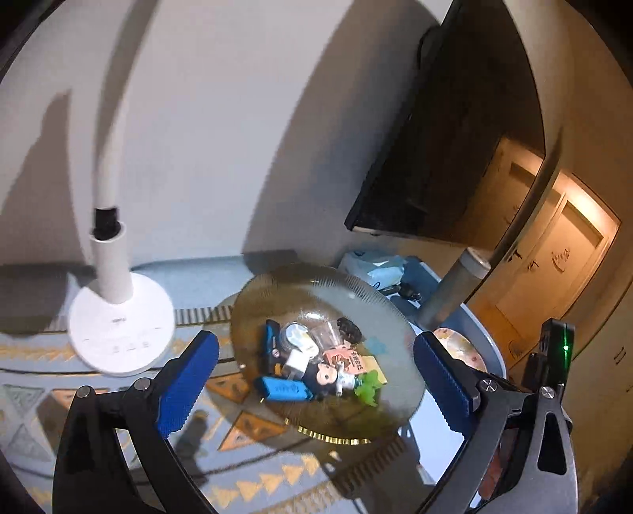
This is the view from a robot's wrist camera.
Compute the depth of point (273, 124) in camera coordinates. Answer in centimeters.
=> Approx. 27.5 centimeters.
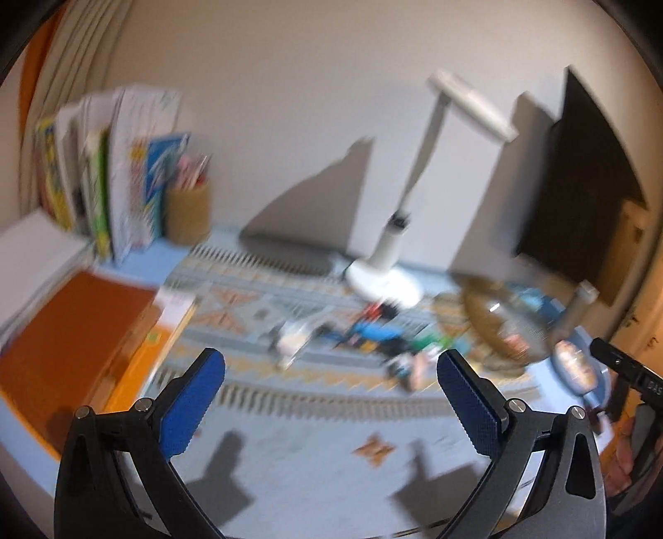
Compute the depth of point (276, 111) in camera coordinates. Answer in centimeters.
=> Approx. 41.0 centimeters.
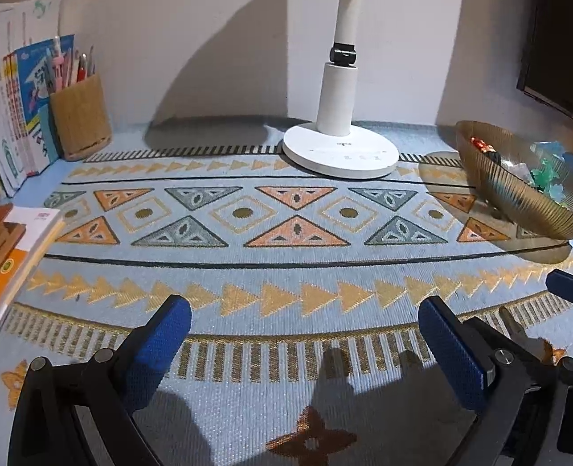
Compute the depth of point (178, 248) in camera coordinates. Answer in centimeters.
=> Approx. 21.0 centimeters.
